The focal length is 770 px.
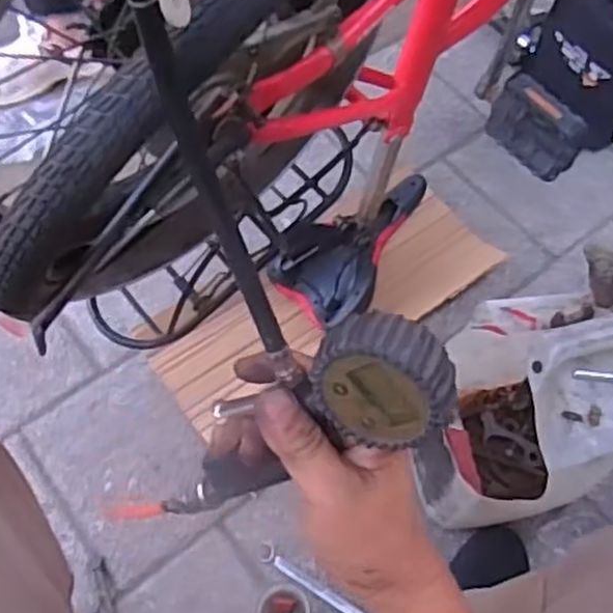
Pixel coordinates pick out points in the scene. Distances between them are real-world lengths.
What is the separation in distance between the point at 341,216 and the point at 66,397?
43.3 centimetres

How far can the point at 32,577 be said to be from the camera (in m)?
0.527

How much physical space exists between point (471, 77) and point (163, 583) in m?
0.840

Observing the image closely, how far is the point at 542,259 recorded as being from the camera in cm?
113.9

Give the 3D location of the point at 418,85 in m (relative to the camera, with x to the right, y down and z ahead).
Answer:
(0.120, -0.236, 0.805)

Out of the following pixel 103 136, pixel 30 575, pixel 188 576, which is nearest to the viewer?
pixel 103 136

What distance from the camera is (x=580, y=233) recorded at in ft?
3.847

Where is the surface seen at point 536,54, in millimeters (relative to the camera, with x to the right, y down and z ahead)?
(361, -395, 1172)

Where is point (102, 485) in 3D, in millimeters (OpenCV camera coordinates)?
(-247, 216, 966)

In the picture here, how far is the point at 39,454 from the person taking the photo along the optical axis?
98.8 cm

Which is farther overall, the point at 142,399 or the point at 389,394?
the point at 142,399

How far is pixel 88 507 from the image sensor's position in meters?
0.955

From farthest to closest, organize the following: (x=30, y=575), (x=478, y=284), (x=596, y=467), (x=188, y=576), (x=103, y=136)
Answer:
(x=478, y=284), (x=188, y=576), (x=596, y=467), (x=30, y=575), (x=103, y=136)

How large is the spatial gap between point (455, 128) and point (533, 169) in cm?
14.1

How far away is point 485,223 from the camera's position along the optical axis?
47.04 inches

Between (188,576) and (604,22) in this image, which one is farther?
(604,22)

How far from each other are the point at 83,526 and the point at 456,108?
31.54 inches

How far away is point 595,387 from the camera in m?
0.755

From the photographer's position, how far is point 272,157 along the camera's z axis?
2.364 feet

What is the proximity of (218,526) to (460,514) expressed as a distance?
294mm

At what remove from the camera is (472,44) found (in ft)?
3.833

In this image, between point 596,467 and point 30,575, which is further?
point 596,467

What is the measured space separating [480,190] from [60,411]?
69.4 centimetres
